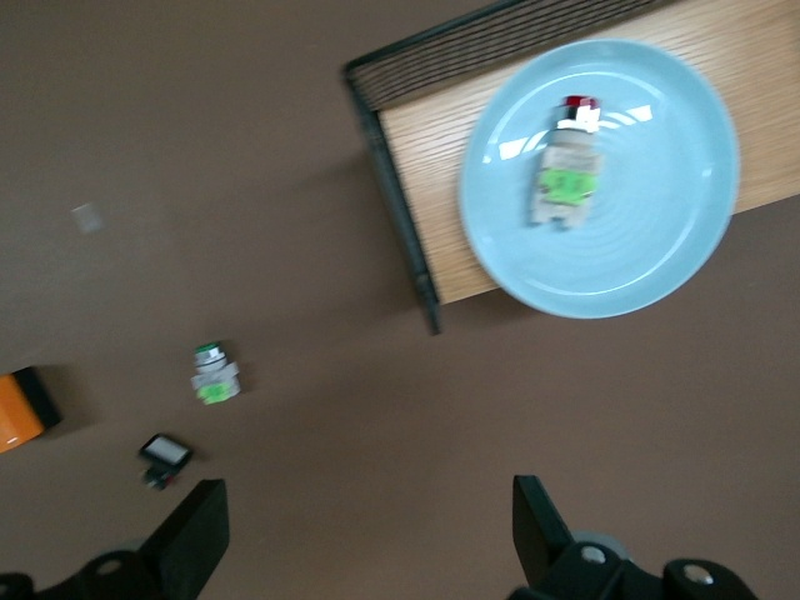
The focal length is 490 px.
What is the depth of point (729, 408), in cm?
53.0
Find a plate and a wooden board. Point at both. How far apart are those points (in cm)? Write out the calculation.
Plate: at (665, 140), depth ~ 33.7 cm
Wooden board: at (740, 43), depth ~ 32.4 cm
Gap in the image plane ~ 7.5 cm
Depth gap = 33.7 - 32.4 = 1.3 cm
Distance = sqrt(gap in the image plane**2 + depth gap**2) = sqrt(7.5**2 + 1.3**2) = 7.6 cm
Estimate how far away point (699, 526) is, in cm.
56.1
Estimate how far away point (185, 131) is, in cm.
50.9
